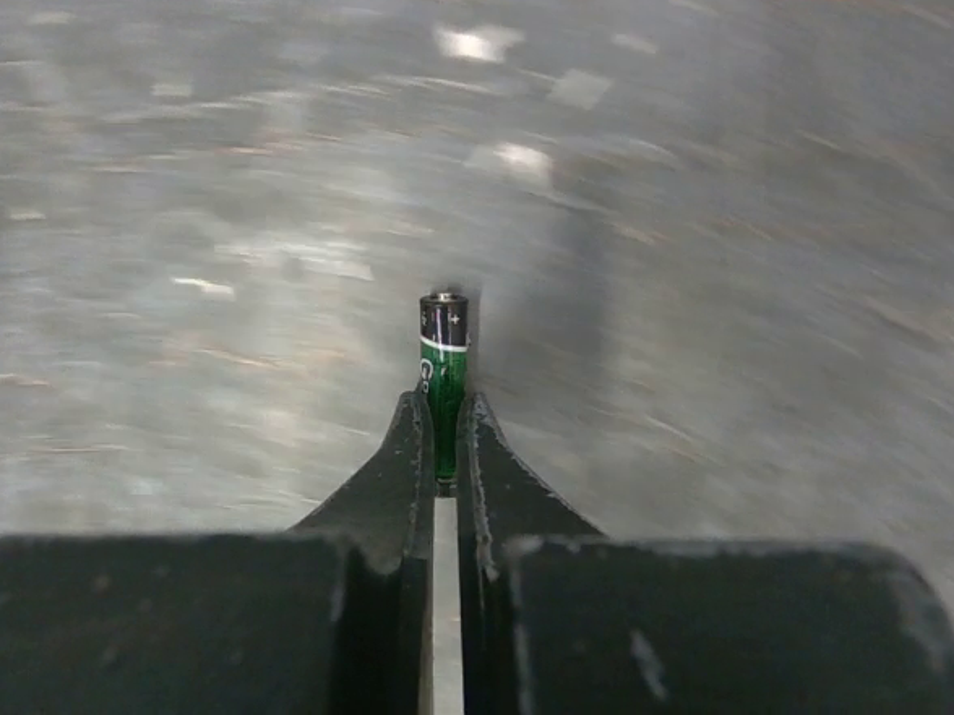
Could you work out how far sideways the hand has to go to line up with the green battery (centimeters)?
left 0.1

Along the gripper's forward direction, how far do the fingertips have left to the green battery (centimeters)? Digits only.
1.1

